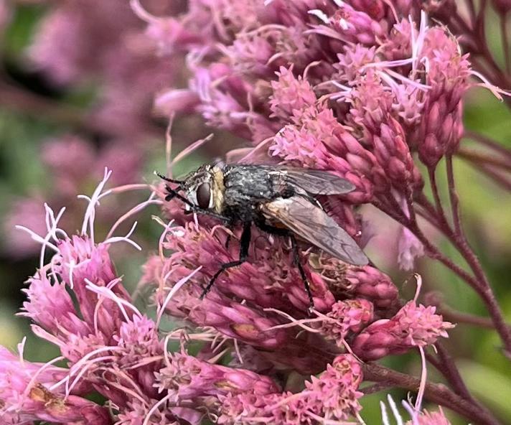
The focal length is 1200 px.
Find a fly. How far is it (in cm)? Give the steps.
Location: (270, 208)
Edges: (156, 174), (364, 254)
Apparent size = sqrt((364 - 156)^2 + (254 - 174)^2) = 223 px
Physical size ≈ 1.1 cm
Distance from the camera = focal length * physical size / apparent size = 1200 * 1.1 / 223 = 5.9 cm
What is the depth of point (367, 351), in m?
0.06
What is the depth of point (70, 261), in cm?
6.2
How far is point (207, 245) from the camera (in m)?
0.06
